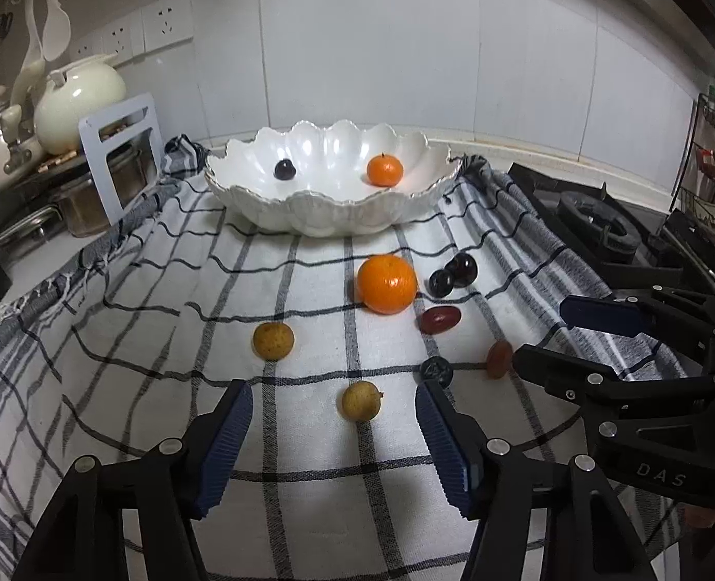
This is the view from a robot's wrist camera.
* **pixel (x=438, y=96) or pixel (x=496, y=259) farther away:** pixel (x=438, y=96)
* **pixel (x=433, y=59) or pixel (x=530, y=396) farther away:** pixel (x=433, y=59)
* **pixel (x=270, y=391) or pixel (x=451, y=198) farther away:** pixel (x=451, y=198)
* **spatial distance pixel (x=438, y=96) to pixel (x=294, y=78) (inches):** 8.9
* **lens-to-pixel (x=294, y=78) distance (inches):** 15.7
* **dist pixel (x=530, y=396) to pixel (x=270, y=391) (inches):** 6.7
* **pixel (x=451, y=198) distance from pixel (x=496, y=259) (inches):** 5.6
